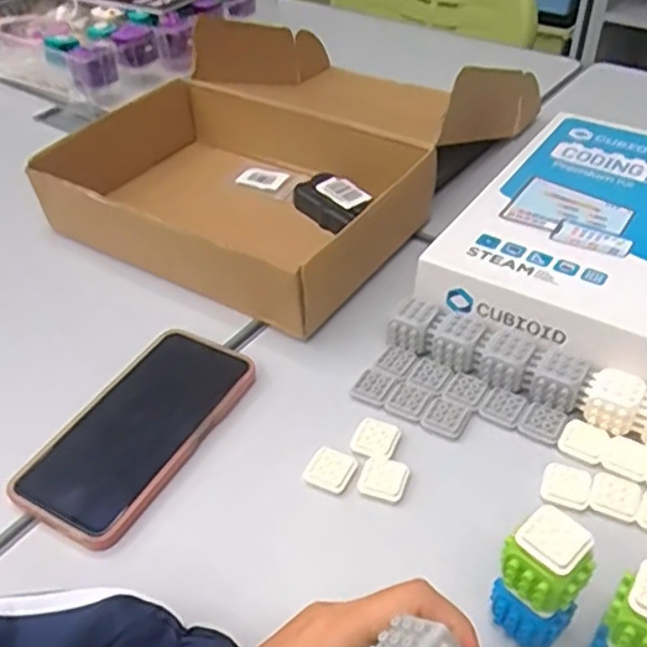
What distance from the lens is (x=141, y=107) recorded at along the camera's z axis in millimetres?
696

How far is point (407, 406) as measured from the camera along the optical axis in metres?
0.48

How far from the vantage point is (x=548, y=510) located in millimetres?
327

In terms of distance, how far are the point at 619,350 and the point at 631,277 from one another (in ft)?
0.21

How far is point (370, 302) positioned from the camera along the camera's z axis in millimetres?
578

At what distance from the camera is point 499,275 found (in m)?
0.50

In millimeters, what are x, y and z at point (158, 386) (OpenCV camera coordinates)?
(-117, 45, 496)

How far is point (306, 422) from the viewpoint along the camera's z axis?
474mm

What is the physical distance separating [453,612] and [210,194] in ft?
1.67

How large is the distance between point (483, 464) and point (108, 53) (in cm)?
65.4

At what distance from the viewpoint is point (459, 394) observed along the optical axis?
0.48 metres

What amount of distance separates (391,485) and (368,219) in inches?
8.15

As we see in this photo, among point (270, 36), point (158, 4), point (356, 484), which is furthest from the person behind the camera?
point (158, 4)

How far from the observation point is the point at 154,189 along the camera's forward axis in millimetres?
723

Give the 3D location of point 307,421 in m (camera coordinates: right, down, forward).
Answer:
(-0.011, 0.067, 0.474)

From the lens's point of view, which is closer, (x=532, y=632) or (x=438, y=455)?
(x=532, y=632)

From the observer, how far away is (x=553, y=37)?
1762mm

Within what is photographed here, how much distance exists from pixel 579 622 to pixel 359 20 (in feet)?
3.44

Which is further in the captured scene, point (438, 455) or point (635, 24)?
point (635, 24)

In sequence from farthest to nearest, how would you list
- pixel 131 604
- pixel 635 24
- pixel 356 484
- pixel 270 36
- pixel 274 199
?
pixel 635 24, pixel 270 36, pixel 274 199, pixel 356 484, pixel 131 604

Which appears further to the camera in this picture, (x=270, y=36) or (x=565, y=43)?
(x=565, y=43)

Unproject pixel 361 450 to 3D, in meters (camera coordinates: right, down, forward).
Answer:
(0.025, 0.083, 0.453)

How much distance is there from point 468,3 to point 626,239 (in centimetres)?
77.9
